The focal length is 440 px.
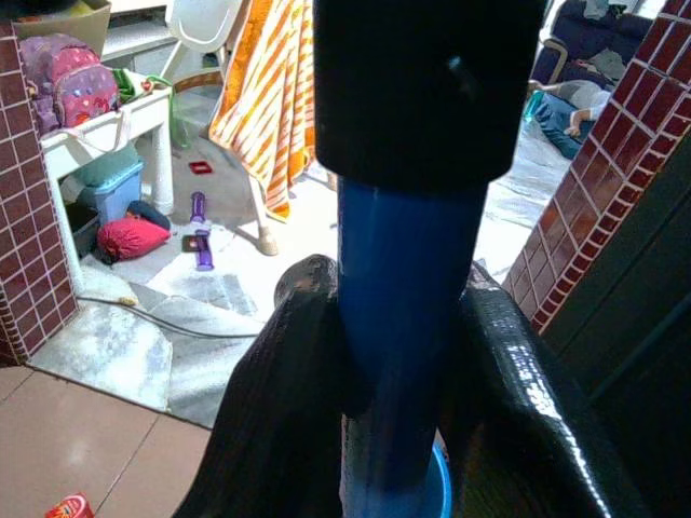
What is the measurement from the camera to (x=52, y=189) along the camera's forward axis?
87.8 centimetres

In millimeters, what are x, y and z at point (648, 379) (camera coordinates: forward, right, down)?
(567, 392, 163)

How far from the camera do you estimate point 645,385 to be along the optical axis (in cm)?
57.5

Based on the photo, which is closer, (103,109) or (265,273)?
(103,109)

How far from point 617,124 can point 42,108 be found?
996 millimetres

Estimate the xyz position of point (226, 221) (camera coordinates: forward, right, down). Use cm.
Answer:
(144.2, -39.1, -10.5)

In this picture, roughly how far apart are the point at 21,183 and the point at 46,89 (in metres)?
0.22

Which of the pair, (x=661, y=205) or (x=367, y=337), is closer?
(x=367, y=337)

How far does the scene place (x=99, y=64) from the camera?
991mm

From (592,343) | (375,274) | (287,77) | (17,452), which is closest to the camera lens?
(375,274)

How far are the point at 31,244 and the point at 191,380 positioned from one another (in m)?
0.42

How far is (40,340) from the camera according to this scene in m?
0.95

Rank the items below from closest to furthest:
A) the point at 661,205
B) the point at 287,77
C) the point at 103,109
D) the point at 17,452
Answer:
the point at 661,205
the point at 17,452
the point at 103,109
the point at 287,77

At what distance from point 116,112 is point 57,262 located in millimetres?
368

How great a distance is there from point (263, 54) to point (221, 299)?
26.03 inches

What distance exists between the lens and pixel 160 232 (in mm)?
1264

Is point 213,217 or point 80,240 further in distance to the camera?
point 213,217

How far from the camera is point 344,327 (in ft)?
0.23

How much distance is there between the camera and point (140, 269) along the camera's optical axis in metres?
1.20

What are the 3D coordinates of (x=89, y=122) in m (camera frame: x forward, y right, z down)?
(0.961, -0.562, -0.288)

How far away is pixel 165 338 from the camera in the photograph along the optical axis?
3.432 ft

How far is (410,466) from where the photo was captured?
3.39 inches

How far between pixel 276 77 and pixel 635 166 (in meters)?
1.00
